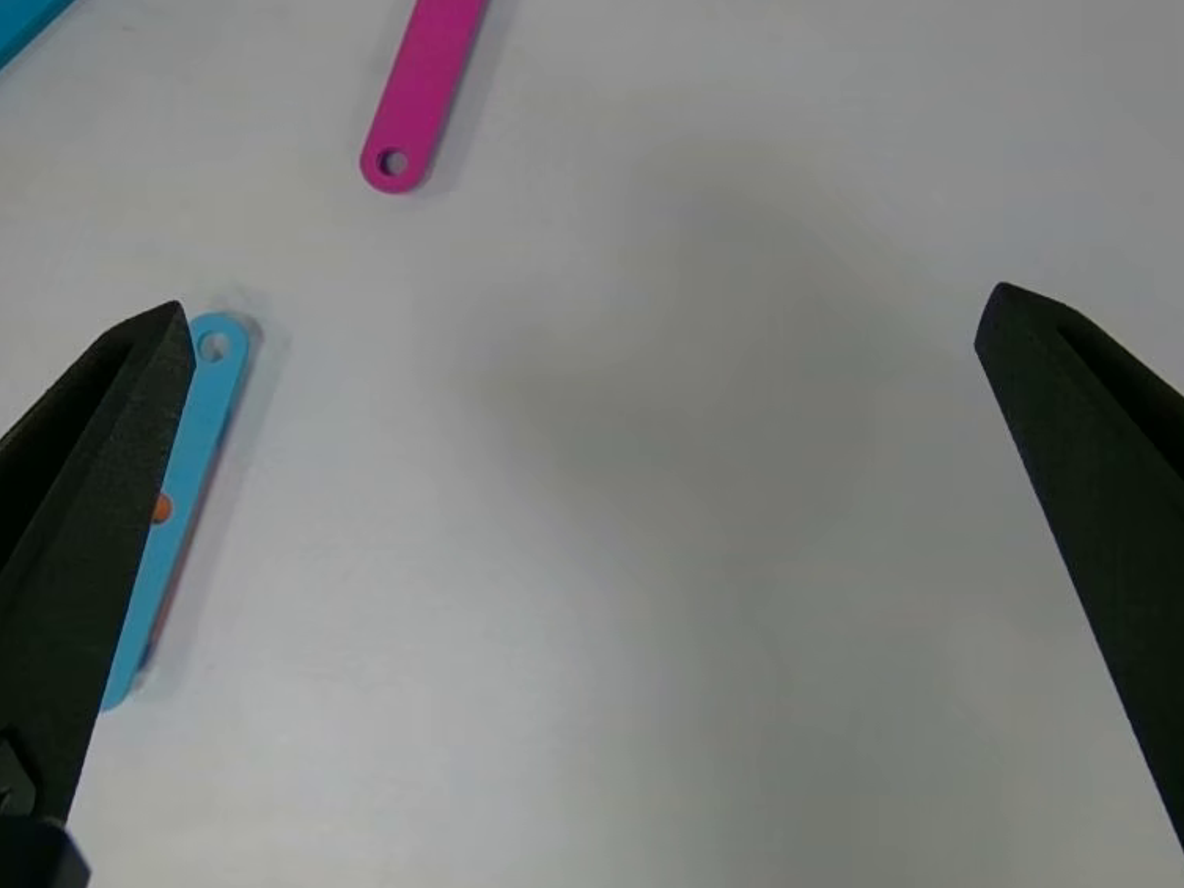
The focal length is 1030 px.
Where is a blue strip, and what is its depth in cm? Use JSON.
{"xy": [217, 333], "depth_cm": 31.2}
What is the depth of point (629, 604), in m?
0.303
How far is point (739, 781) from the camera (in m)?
0.294
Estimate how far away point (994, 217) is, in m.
0.322
